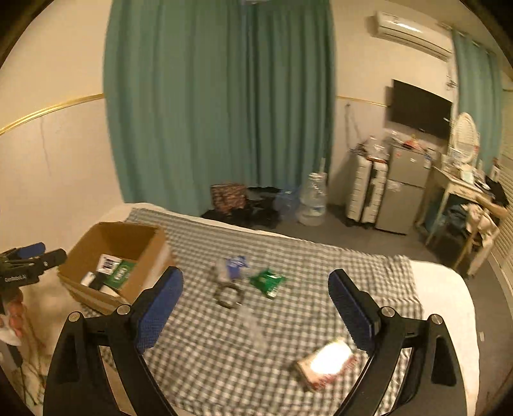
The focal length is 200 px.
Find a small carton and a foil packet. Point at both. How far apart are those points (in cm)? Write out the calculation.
Small carton: at (327, 365), depth ≈ 26.0 cm
Foil packet: at (268, 282), depth ≈ 44.9 cm
Difference across the image ≈ 14.8 cm
Depth difference = 44.9 − 26.0 = 18.9 cm
Straight-line distance = √(difference across the image² + depth difference²) = √(14.8² + 18.9²) = 24.0 cm
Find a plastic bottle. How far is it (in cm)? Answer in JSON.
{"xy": [232, 266], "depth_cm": 46.4}
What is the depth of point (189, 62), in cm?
101.0
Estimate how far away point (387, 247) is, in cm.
141.4
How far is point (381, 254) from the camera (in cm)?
136.0
